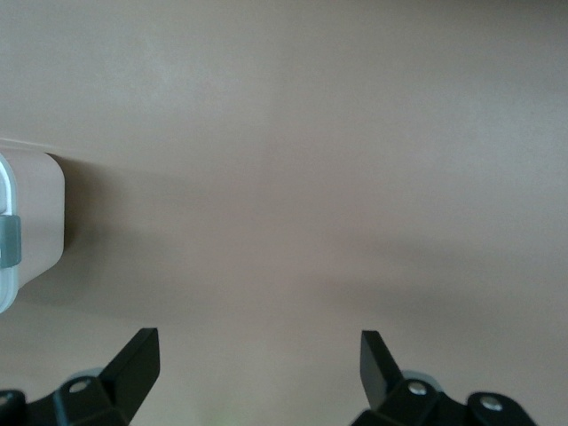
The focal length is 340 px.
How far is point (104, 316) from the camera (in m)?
0.593
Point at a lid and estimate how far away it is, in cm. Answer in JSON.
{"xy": [11, 226], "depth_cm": 40.4}
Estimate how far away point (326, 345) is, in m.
0.591
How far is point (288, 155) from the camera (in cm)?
52.8
